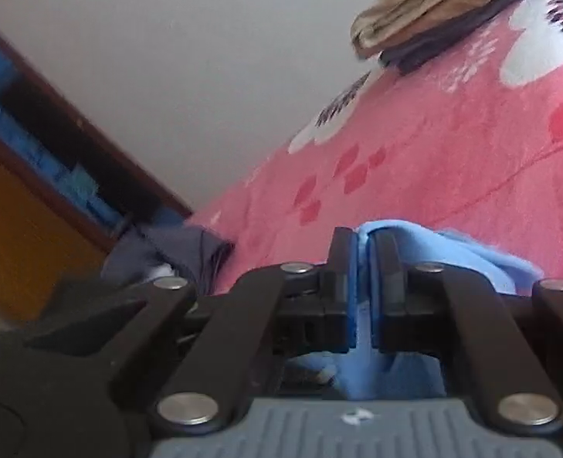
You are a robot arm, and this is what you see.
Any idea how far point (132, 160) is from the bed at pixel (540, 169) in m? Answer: About 2.24 meters
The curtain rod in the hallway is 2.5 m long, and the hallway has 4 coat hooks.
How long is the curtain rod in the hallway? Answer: The curtain rod in the hallway is 2.5 m long.
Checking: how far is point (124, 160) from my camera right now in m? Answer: About 2.43 meters
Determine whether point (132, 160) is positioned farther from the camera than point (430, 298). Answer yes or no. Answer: Yes
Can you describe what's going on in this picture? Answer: A black gripper is pinching a piece of light blue fabric in front of a pink floral-patterned bedspread. Folded tan and dark cloth sits near the top, and a dark grey cloth lies to the left. Behind them are a plain pale wall and, at the far left, something with brown edges and blue items.
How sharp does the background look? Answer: Soft and somewhat blurry.
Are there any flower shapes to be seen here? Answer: Yes, there are white flower shapes on the pink fabric.
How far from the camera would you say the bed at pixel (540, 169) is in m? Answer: About 0.35 meters
